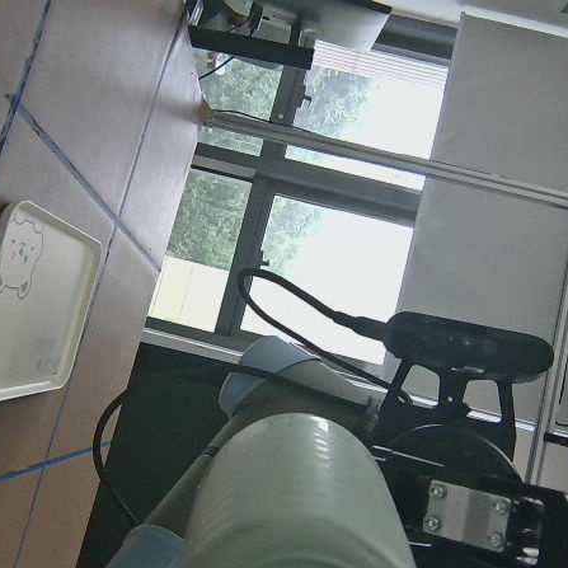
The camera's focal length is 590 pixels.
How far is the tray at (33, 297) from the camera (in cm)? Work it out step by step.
True span ≈ 22.2 cm
Edges: (6, 398), (55, 218)
Apparent span = √((55 − 6)² + (398 − 218)²) = 187 px
Distance = focal length × true span / apparent span = 590 × 22.2 / 187 = 70.0 cm
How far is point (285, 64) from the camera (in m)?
1.193
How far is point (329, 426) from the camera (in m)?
0.186
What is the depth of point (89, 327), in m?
0.954
